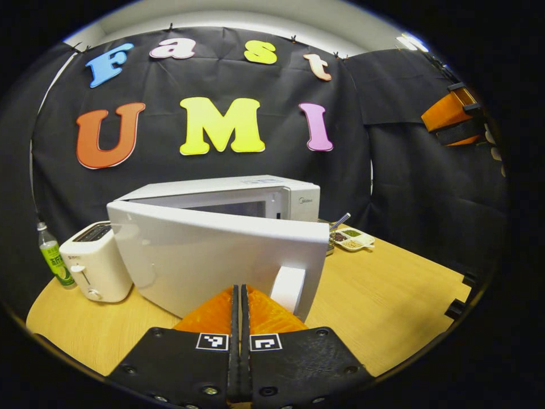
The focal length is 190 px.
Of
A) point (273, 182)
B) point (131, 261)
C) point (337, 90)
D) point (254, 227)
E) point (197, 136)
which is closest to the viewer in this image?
point (254, 227)

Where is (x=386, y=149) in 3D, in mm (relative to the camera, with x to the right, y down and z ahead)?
(640, -339, 820)

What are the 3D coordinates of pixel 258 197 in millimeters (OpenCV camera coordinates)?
(-27, -14, 342)

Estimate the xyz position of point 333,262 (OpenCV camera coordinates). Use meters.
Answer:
(0.177, 0.183, 0.470)

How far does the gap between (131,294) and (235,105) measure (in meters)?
0.82

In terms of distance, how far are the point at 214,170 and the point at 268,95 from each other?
47.6 centimetres

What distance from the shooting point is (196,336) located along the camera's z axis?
58 mm

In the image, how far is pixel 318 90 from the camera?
2.483 feet

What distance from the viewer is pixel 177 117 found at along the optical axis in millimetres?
549

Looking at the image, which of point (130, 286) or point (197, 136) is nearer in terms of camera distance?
point (130, 286)

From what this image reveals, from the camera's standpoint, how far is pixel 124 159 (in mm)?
471

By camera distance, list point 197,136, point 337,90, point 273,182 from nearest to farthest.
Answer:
point 273,182
point 197,136
point 337,90

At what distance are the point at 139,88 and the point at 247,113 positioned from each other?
48.6cm

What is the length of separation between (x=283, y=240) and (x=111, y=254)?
34.7 centimetres

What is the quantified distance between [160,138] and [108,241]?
47.5cm

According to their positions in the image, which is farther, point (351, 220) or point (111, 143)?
point (351, 220)

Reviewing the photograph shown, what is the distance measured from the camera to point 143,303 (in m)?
0.25

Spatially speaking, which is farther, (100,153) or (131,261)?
(100,153)

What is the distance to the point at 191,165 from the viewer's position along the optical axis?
0.61 metres

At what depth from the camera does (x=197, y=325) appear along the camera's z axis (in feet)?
0.24

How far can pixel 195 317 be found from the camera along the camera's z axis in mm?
82

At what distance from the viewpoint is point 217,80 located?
1.922 ft

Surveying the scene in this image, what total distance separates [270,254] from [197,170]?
0.59 m
